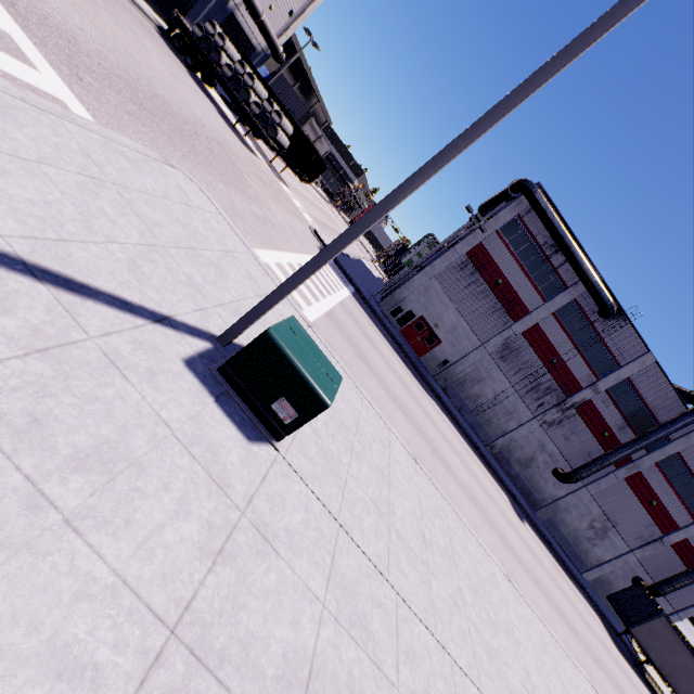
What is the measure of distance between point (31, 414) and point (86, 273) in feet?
6.50

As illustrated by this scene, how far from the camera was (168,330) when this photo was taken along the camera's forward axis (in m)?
4.55

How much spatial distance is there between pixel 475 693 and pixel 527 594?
9411 millimetres

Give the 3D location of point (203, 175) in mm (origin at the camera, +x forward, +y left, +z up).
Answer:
(11047, 4574, 5472)

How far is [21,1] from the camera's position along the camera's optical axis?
7633 mm

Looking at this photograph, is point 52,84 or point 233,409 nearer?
point 233,409

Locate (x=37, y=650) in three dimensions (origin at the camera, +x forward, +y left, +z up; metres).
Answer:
(1.95, 1.74, -1.70)

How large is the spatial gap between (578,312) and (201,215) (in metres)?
29.6

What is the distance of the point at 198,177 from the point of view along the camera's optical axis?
10.5 meters

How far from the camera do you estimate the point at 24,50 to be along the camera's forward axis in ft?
21.1

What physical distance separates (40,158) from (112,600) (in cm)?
527

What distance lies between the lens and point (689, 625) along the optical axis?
62.0 metres

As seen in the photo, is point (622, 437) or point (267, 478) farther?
point (622, 437)

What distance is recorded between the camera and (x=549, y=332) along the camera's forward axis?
2834cm

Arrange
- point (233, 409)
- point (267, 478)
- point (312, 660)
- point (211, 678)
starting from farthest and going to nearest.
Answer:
point (233, 409) > point (267, 478) > point (312, 660) > point (211, 678)

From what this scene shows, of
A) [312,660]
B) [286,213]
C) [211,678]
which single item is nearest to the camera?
[211,678]

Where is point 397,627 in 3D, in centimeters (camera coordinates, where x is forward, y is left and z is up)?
(476, -69, -385)

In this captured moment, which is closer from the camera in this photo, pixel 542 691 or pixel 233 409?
pixel 233 409

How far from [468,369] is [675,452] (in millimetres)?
18616

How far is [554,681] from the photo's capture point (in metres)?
8.62

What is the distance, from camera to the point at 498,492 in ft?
72.8

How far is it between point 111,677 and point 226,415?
262 centimetres

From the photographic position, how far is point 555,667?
9359mm
